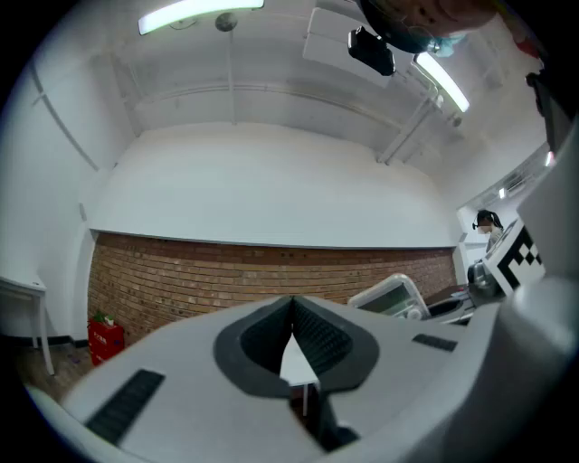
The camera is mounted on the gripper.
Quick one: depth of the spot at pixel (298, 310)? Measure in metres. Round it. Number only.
0.1

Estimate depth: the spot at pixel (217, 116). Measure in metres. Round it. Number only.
1.3

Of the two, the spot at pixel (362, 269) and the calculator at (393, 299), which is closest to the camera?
calculator at (393, 299)

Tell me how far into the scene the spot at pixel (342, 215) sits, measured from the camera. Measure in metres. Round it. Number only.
1.2

